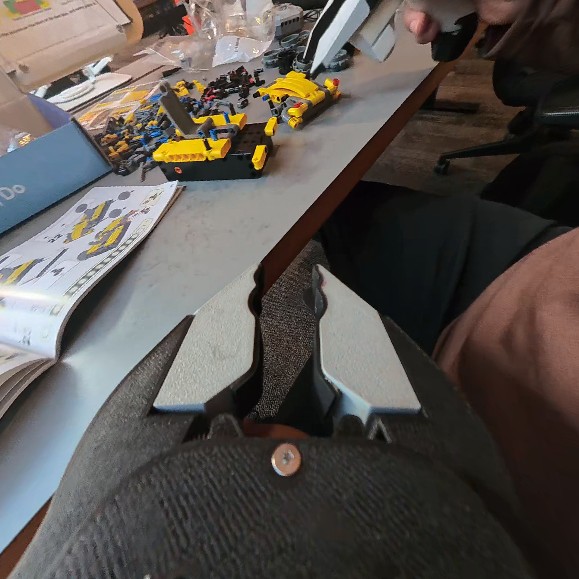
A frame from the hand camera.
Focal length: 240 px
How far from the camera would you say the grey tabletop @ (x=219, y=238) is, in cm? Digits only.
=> 19.7
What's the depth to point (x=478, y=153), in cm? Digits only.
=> 103.0
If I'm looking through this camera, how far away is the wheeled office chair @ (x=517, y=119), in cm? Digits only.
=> 88.9
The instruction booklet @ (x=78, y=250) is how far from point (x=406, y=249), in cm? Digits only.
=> 31.6
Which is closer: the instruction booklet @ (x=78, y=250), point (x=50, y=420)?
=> point (x=50, y=420)
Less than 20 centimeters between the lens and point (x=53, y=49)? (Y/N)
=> N
